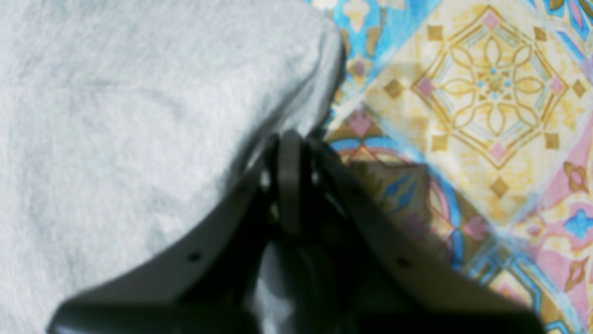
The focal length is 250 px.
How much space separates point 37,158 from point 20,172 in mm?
11

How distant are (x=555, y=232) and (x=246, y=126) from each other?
15.4 cm

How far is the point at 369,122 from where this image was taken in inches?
4.78

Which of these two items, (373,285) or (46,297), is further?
(46,297)

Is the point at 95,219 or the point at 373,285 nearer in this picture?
the point at 373,285

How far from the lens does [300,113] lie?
0.122 meters

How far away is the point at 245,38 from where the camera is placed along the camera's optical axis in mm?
124

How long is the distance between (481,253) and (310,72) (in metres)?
0.116

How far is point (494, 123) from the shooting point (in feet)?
0.396

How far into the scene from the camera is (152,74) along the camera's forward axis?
12.4cm

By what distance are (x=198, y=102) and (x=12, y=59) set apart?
0.099 meters

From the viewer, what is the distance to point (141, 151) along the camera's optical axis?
0.122 metres

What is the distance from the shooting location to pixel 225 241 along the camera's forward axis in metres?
0.062

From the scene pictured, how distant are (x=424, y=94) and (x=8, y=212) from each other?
0.690 ft

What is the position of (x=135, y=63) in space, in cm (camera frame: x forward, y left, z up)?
(12.4, 7.9, 5.1)

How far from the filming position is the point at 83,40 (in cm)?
12.5

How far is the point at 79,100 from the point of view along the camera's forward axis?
0.405 feet

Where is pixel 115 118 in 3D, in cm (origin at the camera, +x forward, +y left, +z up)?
(12.3, 8.8, 2.4)

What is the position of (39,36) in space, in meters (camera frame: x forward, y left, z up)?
(0.125, 0.130, 0.066)
